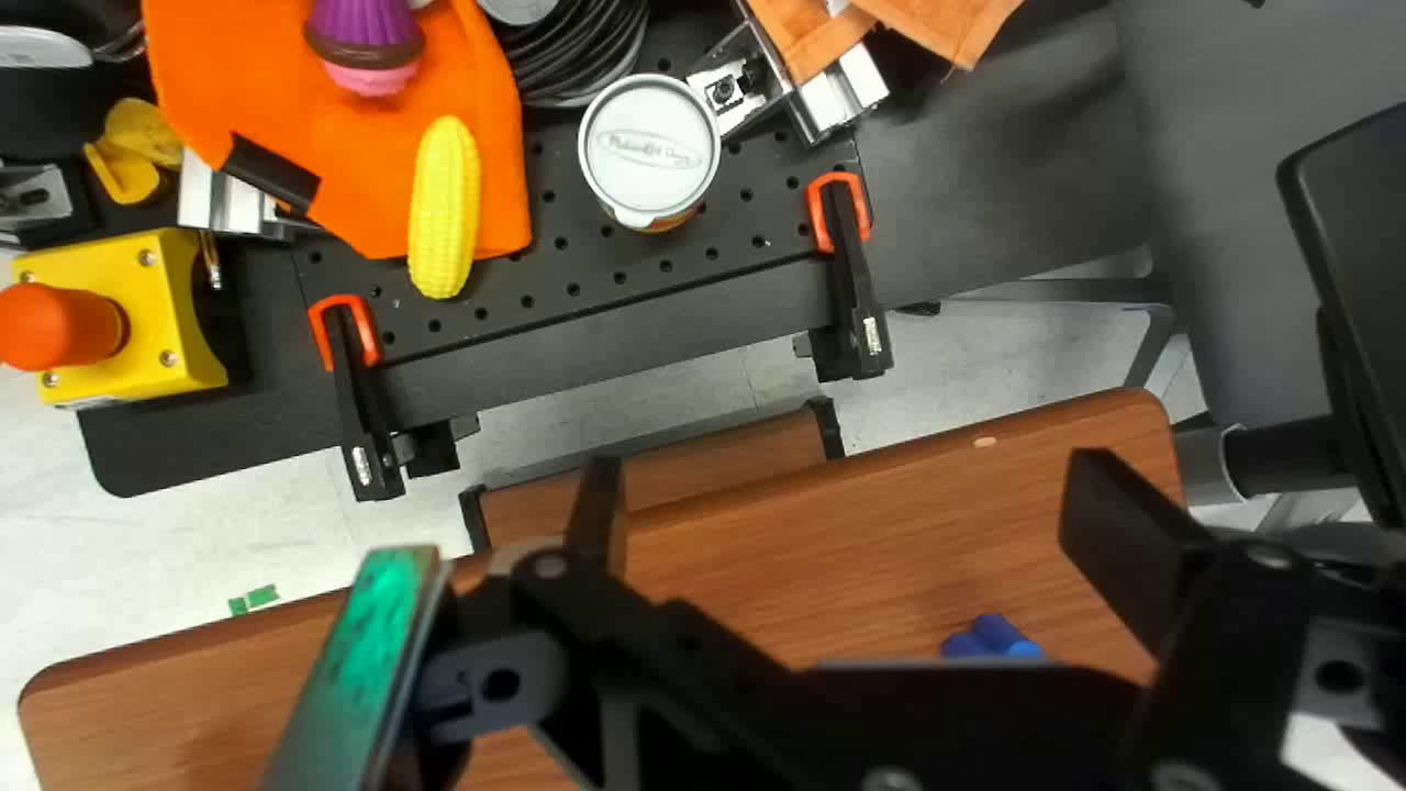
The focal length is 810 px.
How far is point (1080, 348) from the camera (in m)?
1.164
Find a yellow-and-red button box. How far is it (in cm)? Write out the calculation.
Position in the image: (120, 319)
Endpoints: (91, 242), (120, 401)
Size in pixels = √((120 - 91)² + (401 - 242)²) = 162 px
Real size ≈ 8.0 cm
Distance from the camera = focal length · real size / size in pixels = 810 · 8.0 / 162 = 40.0 cm
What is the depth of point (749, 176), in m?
0.433
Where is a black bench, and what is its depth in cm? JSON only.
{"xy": [616, 353], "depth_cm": 44.5}
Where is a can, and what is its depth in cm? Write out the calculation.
Position in the image: (649, 151)
Endpoints: (619, 79), (683, 221)
Size in pixels = √((683 - 619)² + (221 - 79)²) = 156 px
Real size ≈ 7.0 cm
Distance from the camera = focal length · real size / size in pixels = 810 · 7.0 / 156 = 36.3 cm
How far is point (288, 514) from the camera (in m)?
1.079
